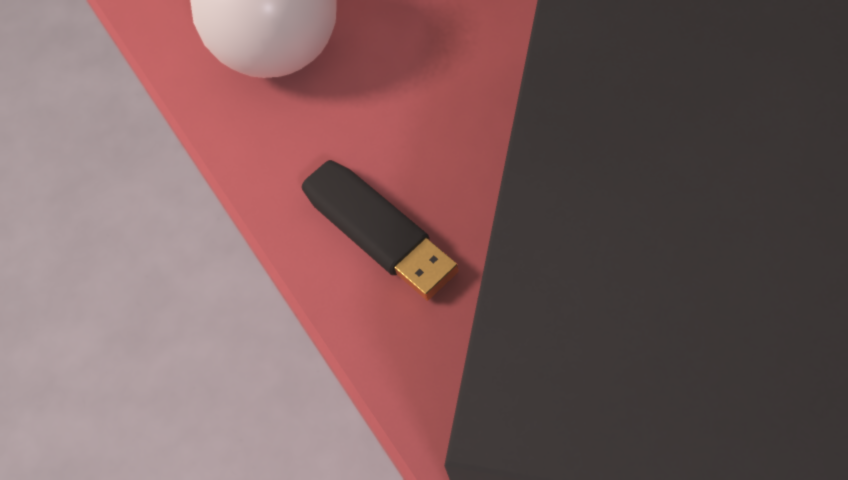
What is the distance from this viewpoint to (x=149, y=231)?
104.0cm

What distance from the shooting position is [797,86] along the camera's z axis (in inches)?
7.53

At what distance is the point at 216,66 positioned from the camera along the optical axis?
0.29 metres

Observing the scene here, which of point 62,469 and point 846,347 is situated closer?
point 846,347

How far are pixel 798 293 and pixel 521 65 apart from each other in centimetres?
13.2

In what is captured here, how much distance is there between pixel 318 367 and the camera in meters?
0.93

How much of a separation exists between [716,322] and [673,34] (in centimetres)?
6.9

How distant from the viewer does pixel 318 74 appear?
287 millimetres

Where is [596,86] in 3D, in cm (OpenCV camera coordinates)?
(3.7, -3.3, 19.8)

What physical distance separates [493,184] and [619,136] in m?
0.07

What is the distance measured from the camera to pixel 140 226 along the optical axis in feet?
3.43

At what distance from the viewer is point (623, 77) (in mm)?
198

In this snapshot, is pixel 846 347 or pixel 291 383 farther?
pixel 291 383

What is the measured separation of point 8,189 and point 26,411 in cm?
29.0

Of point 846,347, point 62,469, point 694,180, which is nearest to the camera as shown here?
point 846,347

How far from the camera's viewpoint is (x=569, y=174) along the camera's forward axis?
188mm

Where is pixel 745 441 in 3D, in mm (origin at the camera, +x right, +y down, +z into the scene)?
(55, 34, 158)

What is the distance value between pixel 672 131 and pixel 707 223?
0.89 inches

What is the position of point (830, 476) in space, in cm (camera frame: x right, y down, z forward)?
(6.8, 3.9, 15.3)

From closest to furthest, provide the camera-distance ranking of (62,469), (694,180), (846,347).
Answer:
(846,347)
(694,180)
(62,469)

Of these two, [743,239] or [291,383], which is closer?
[743,239]

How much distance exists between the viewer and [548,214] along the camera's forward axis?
18.4 centimetres

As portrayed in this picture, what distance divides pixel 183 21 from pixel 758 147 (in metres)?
0.20
